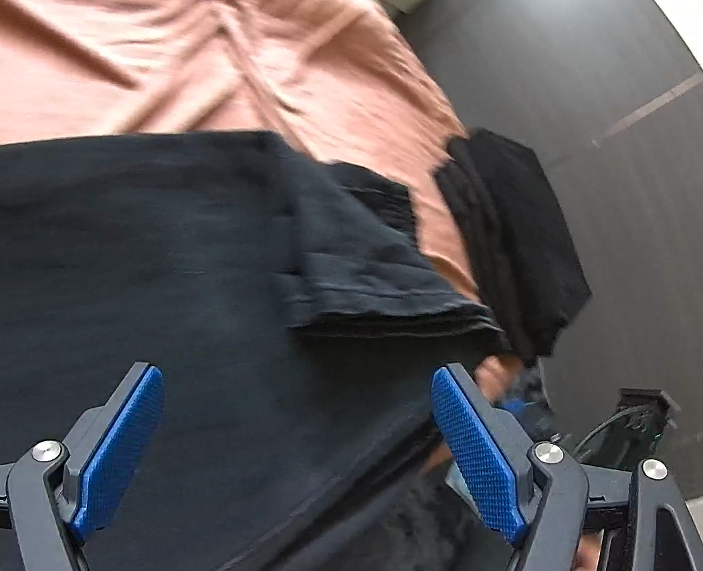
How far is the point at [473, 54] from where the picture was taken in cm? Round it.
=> The depth is 134 centimetres.
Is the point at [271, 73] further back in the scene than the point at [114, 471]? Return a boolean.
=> true
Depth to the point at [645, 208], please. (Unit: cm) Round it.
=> Somewhere near 112 centimetres.
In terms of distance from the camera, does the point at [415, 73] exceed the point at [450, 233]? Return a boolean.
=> true
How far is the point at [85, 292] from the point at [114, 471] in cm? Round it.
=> Best guess: 15 centimetres.
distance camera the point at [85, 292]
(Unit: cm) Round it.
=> I'd estimate 19 centimetres.
